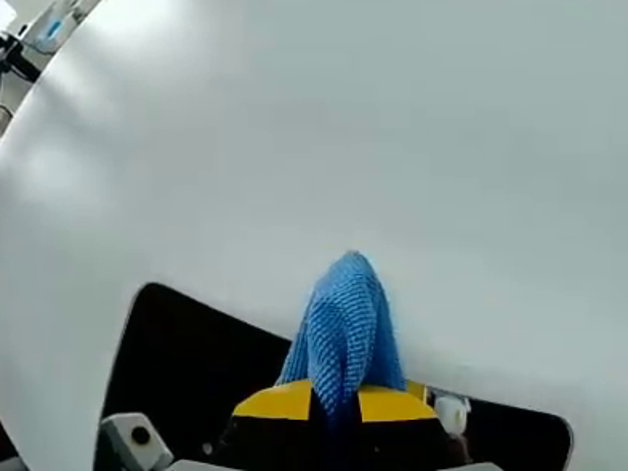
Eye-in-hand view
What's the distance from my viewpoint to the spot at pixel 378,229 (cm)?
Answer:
15.1 centimetres
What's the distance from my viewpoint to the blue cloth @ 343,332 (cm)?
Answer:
10.1 centimetres
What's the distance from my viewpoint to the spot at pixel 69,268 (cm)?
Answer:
20.7 centimetres
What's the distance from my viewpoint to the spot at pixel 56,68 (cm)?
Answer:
41.3 centimetres
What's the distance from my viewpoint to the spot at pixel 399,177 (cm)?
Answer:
15.7 centimetres
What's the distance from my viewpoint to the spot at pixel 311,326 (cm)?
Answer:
10.4 centimetres
